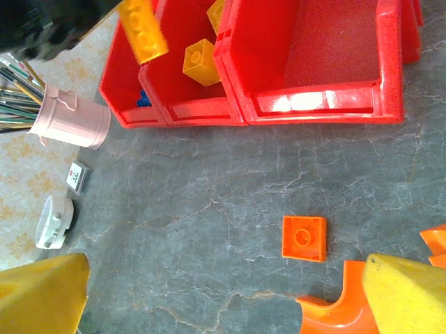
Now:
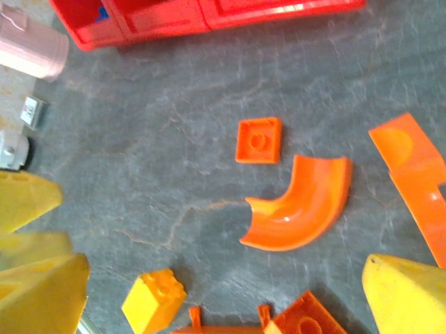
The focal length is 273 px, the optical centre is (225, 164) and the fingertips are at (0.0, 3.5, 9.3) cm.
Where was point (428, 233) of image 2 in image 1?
out of view
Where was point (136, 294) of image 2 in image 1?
out of view
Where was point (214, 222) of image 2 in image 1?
[262, 313]
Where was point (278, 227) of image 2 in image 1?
out of view
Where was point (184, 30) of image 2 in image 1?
[223, 122]
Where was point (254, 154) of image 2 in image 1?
[299, 249]
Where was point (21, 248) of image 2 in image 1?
out of view
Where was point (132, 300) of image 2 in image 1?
out of view
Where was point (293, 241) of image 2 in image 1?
out of view
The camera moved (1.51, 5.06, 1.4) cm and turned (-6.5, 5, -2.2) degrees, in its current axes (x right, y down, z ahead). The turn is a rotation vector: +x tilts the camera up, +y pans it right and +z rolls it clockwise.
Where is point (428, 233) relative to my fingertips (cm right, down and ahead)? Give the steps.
Match in image 1: out of view, so can't triangulate
Estimated depth ≈ 12.1 cm
Right of the camera = (x - centre x) · depth / focal length = (428 - 225) · 12.1 / 273 = 9.0 cm
Down from the camera = (y - centre y) · depth / focal length = (233 - 164) · 12.1 / 273 = 3.1 cm
Offset = (right, down, depth) - fingertips = (9.0, 3.1, 12.1) - (0.0, 3.5, 9.3) = (9.0, -0.4, 2.8) cm
Between the fingers? no
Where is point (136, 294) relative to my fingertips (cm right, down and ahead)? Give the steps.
Match in image 1: out of view, so can't triangulate
Estimated depth ≈ 22.3 cm
Right of the camera ≈ -7.4 cm
Down from the camera ≈ 10.7 cm
Offset = (right, down, depth) - fingertips = (-7.4, 10.7, 22.3) - (0.0, 3.5, 9.3) = (-7.4, 7.2, 13.0) cm
Between the fingers? no
